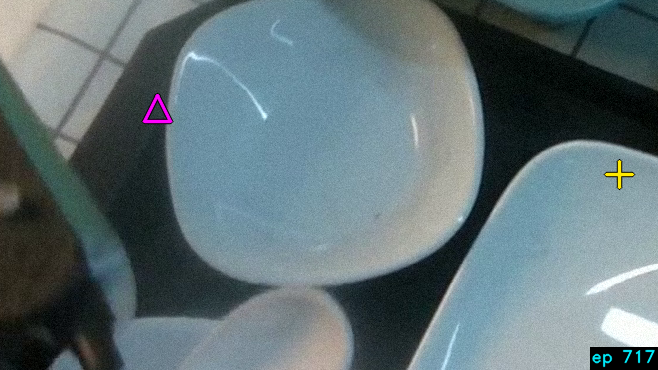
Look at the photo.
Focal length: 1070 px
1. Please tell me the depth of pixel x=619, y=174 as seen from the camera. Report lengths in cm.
From the lens, pixel x=619, y=174 is about 40.8 cm away.
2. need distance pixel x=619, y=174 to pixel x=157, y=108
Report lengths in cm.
The direct distance between pixel x=619, y=174 and pixel x=157, y=108 works out to 19.3 cm.
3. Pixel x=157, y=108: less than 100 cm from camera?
Yes.
